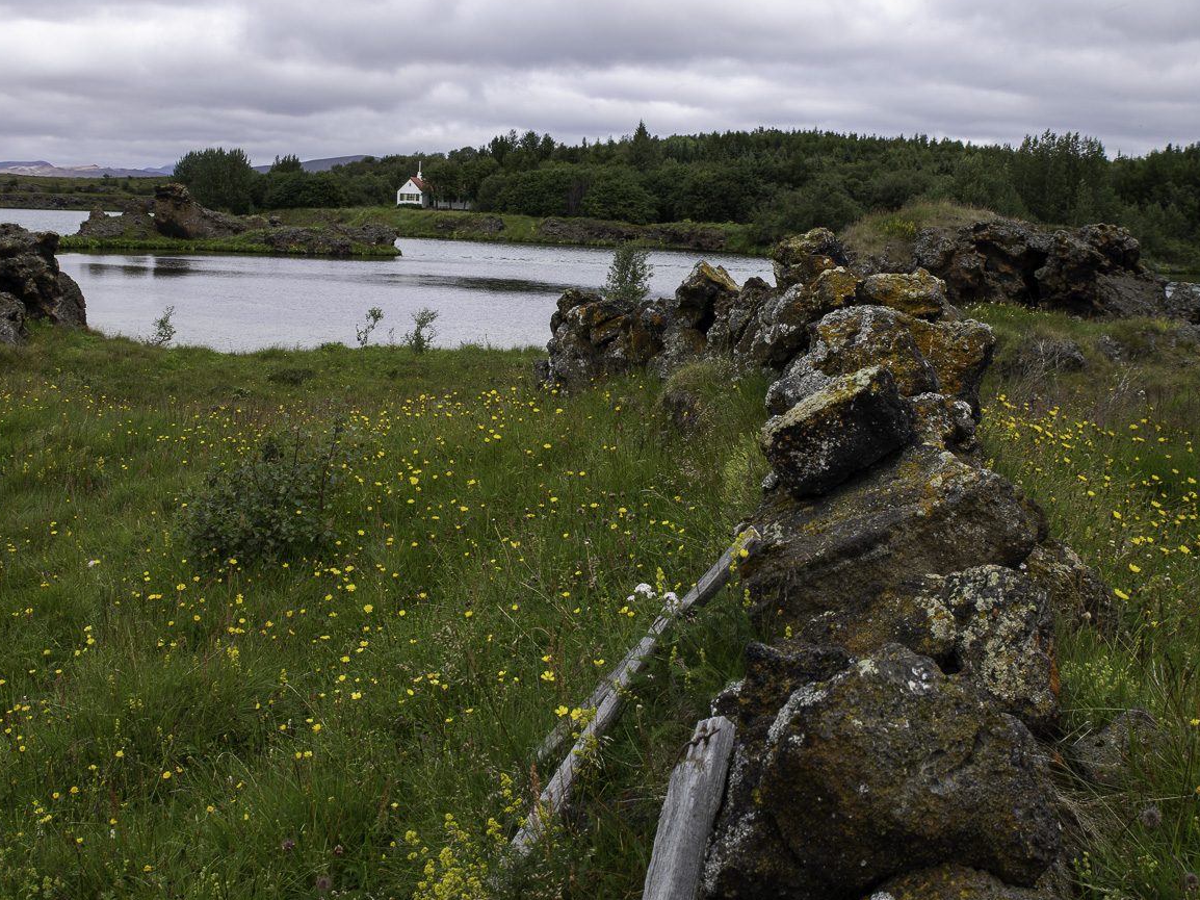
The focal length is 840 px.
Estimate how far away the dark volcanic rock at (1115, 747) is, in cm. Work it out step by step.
Endpoints: (1079, 771), (1158, 724)
Actual size ≈ 31.6 cm
Apparent size = √((1158 − 1079)² + (771 − 724)²) = 92 px
Depth = focal length × actual size / apparent size = 840 × 31.6 / 92 = 288.5 cm
